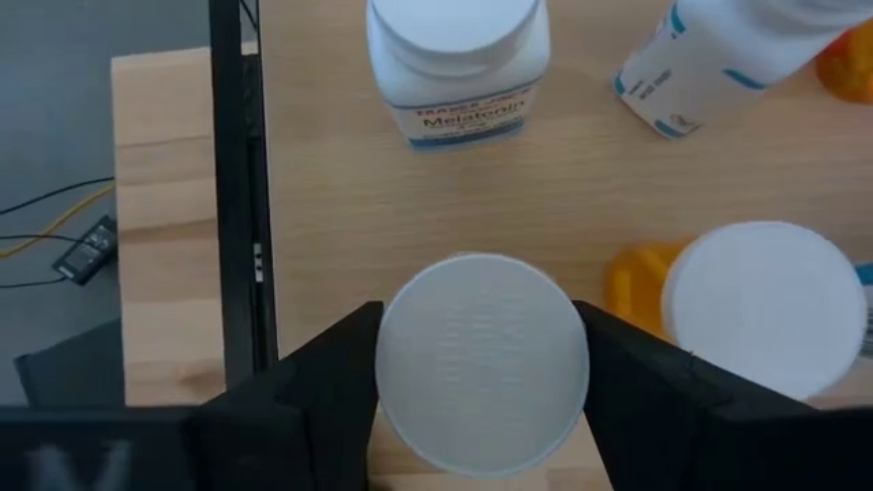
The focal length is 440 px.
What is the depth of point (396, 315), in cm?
9.5
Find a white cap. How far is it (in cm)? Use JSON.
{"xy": [761, 300], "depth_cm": 10.3}
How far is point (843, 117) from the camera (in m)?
0.165
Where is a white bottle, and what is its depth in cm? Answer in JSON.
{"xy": [459, 49], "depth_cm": 9.5}
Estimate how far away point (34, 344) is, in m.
1.195
